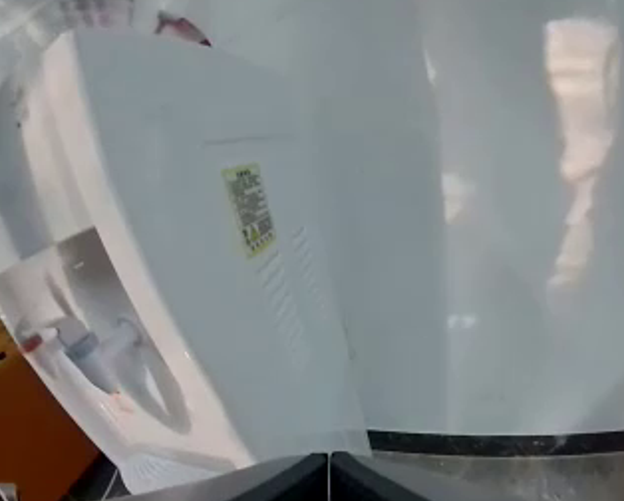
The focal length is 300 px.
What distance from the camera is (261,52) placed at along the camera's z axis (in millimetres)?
418

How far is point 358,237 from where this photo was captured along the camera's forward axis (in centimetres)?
48.2

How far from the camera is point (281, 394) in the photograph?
255 millimetres

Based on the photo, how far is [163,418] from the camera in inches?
10.78

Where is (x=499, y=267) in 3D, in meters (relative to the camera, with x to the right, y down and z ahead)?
(0.295, 0.017, 0.427)

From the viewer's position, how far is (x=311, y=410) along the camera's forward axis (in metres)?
0.312

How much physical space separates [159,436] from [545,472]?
853 mm

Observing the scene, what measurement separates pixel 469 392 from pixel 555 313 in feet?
0.795

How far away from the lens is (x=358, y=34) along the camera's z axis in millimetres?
377

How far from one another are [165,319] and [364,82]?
1.277ft

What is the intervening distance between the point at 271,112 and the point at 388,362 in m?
0.485

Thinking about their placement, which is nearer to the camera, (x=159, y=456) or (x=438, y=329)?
(x=159, y=456)

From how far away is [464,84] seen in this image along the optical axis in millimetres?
360

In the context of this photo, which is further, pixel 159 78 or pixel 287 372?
pixel 287 372

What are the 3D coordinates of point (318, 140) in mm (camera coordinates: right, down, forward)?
(9, -162, 444)

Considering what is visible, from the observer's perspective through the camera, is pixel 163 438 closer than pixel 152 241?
No

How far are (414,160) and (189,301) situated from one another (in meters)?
0.360

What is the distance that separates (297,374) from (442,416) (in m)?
0.487

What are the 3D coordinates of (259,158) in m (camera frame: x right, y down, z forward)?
(-0.048, -0.084, 0.276)

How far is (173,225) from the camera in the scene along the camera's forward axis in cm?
17.0

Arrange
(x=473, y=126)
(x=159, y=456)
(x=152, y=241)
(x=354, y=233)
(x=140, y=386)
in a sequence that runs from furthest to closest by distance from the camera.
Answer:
(x=354, y=233)
(x=473, y=126)
(x=159, y=456)
(x=140, y=386)
(x=152, y=241)

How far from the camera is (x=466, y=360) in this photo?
1.655 ft

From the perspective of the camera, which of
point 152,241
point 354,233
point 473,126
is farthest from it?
point 354,233
